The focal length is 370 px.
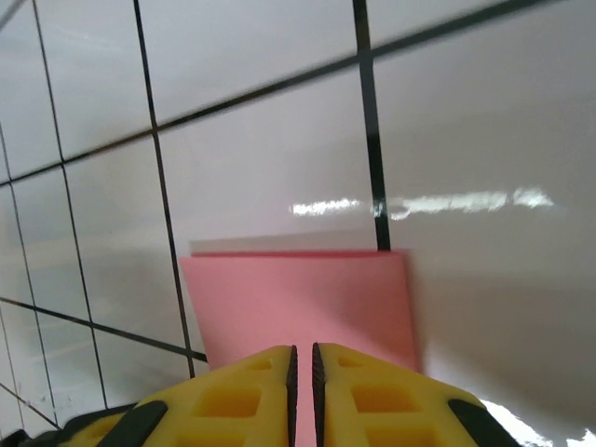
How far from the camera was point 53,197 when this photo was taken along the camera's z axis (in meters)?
0.234

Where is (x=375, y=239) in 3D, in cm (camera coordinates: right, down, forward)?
(2.2, 0.3, 10.3)

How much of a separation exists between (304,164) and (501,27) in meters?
0.059

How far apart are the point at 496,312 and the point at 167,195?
5.15 inches

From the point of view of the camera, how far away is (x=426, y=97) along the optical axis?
0.292 ft

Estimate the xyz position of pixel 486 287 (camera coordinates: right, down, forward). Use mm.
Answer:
(45, 14, 87)

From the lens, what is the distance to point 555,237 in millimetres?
77

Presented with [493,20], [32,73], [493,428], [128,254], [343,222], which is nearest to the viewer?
[493,428]

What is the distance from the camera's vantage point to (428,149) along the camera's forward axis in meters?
0.091

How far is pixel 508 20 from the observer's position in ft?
0.252

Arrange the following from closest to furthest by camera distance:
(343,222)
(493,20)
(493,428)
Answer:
(493,428) → (493,20) → (343,222)

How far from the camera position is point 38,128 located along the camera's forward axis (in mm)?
232

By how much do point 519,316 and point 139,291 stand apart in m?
0.167

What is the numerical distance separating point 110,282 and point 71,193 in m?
0.061

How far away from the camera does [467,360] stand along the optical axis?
0.092 meters

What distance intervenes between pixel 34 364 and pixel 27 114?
8.18 inches

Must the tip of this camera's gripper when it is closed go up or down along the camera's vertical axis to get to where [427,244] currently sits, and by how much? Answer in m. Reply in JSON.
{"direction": "up", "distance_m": 0.030}

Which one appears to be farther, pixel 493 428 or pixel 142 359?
pixel 142 359

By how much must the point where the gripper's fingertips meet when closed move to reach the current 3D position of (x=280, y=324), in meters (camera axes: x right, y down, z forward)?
(-0.008, 0.000, 0.036)

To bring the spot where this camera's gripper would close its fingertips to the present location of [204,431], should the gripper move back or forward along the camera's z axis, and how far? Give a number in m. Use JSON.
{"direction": "back", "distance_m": 0.036}

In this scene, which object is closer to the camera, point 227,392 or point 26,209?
point 227,392

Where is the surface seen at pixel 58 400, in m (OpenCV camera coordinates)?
(-0.189, 0.137, 0.288)

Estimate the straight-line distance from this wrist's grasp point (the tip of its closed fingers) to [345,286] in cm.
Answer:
2.7

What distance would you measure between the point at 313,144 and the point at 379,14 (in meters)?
0.038

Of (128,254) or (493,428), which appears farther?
(128,254)

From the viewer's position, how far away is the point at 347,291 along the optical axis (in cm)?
11.0

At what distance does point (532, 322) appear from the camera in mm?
82
